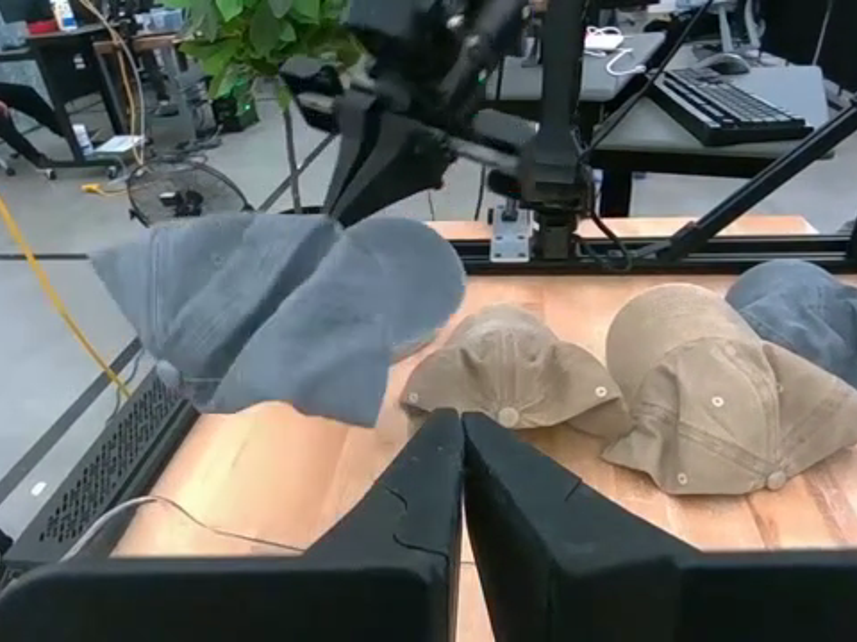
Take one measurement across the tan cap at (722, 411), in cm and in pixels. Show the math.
Actual size ≈ 14.7 cm
Edge pixels: (668, 490), (769, 343)
Apparent size = √((769 - 668)² + (490 - 343)²) = 178 px
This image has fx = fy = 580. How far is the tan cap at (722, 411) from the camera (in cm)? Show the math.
Distance from the camera = focal length · actual size / apparent size = 580 · 14.7 / 178 = 47.9 cm
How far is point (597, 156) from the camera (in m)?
1.015
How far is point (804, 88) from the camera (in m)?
1.092
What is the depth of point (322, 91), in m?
0.387
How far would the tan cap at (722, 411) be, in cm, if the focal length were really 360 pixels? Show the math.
Distance from the camera = focal length · actual size / apparent size = 360 · 14.7 / 178 = 29.7 cm
